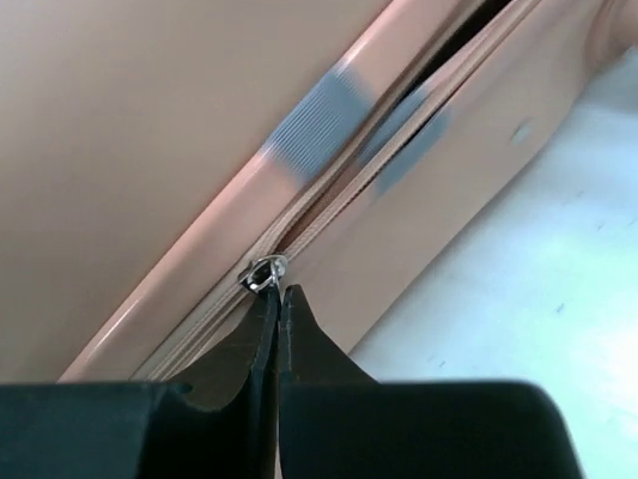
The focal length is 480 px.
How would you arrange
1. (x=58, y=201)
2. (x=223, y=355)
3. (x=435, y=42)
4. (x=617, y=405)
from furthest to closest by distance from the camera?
(x=617, y=405) > (x=435, y=42) > (x=58, y=201) > (x=223, y=355)

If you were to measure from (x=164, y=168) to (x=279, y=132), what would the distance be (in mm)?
34

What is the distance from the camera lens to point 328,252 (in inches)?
6.42

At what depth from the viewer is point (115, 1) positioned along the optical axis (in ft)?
0.389

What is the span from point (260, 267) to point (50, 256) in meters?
0.059

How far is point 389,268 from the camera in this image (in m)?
0.203

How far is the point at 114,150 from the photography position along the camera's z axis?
126 mm

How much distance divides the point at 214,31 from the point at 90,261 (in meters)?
0.073

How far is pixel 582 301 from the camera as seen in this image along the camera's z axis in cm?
20.5

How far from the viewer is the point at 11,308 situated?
0.131 metres

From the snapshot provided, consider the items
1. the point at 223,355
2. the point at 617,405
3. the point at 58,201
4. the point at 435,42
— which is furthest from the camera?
the point at 617,405

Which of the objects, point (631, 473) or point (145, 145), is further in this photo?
point (631, 473)

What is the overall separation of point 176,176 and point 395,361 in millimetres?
146

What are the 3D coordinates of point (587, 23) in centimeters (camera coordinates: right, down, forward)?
(11.3, -9.1, 20.1)

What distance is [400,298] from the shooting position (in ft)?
0.803

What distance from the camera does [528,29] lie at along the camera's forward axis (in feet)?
0.568

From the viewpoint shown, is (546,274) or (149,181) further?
(546,274)

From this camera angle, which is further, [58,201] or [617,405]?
[617,405]

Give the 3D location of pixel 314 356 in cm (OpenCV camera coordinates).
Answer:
(-0.1, 2.2, 8.9)

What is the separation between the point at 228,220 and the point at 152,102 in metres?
0.039

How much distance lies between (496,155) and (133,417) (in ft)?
0.683

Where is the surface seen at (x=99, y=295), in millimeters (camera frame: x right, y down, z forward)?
(-64, 16, 136)

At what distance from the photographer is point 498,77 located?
0.178 meters
